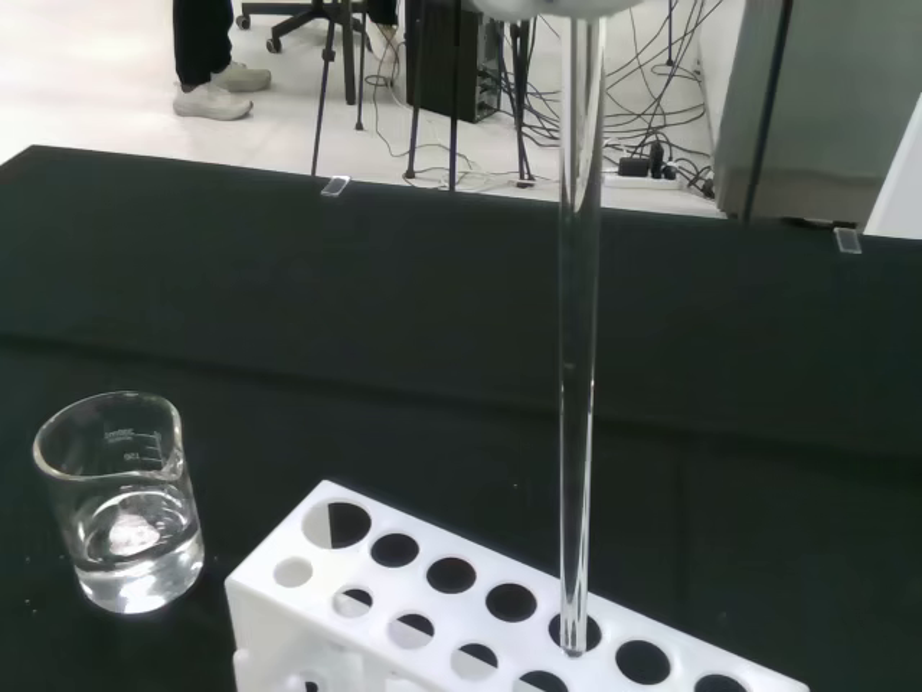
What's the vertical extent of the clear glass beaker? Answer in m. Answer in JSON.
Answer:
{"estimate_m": 0.096}
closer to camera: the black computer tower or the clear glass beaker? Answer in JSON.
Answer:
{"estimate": "clear glass beaker"}
